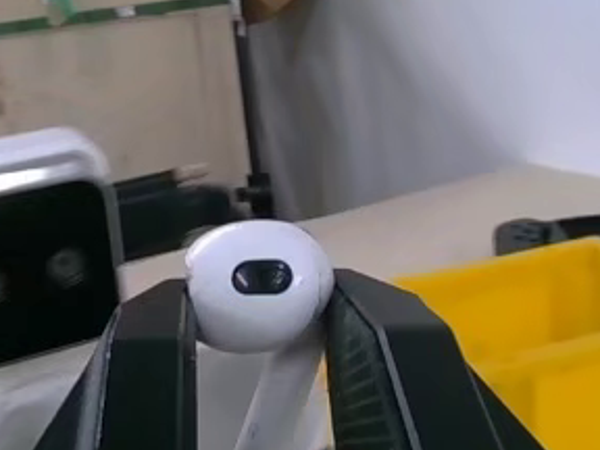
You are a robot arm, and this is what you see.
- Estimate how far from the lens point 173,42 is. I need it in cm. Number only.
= 111.3
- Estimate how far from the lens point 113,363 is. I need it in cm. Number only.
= 7.2
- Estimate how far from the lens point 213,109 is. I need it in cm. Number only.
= 116.5
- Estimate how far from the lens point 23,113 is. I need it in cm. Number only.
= 102.6
